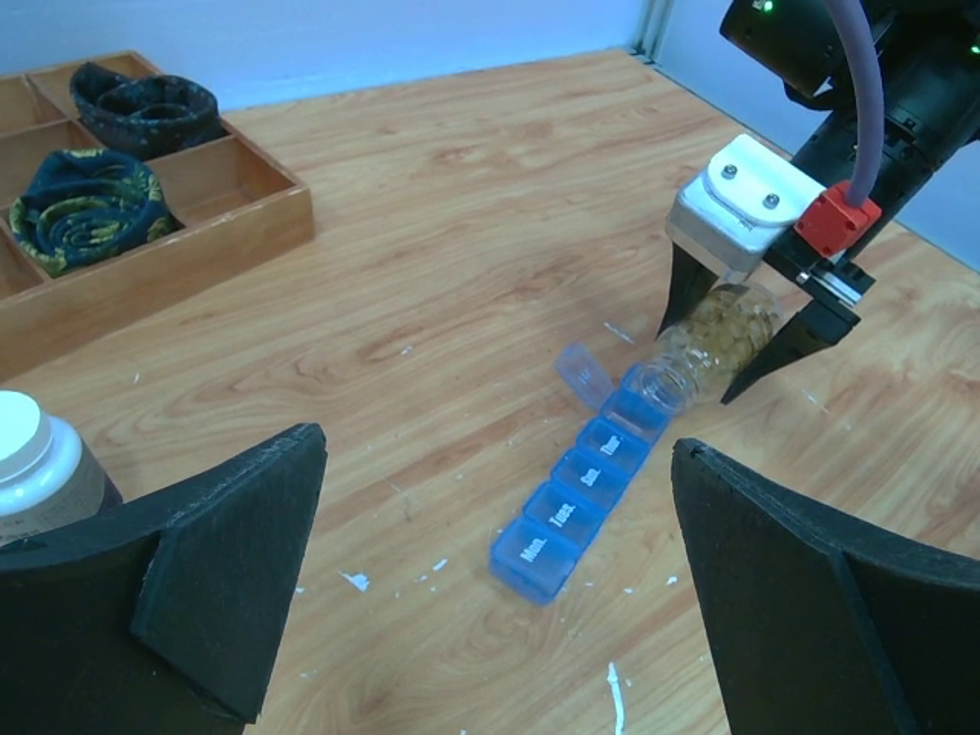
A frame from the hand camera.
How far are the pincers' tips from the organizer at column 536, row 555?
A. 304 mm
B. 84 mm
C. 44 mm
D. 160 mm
D
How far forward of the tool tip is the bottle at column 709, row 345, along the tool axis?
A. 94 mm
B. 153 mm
B
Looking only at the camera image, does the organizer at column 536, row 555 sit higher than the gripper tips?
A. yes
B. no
B
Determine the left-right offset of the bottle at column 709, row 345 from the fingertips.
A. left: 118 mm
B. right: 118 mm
B
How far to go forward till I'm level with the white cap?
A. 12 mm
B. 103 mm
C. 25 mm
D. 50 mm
D
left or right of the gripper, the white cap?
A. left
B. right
A
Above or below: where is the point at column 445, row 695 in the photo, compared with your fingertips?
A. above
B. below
B
